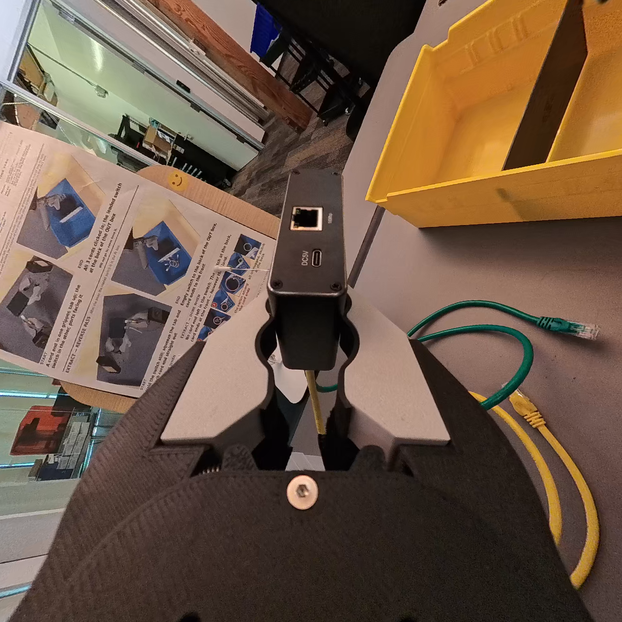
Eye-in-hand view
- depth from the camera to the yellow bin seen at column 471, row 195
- 25.7 centimeters
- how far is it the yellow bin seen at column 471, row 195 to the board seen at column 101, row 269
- 43.8 centimeters
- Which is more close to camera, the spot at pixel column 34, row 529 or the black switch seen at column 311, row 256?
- The black switch seen at column 311, row 256
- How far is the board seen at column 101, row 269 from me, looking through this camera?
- 33.5 centimeters
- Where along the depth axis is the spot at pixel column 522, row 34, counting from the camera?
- 28.3 centimeters
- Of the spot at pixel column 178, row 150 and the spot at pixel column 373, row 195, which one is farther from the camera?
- The spot at pixel column 178, row 150
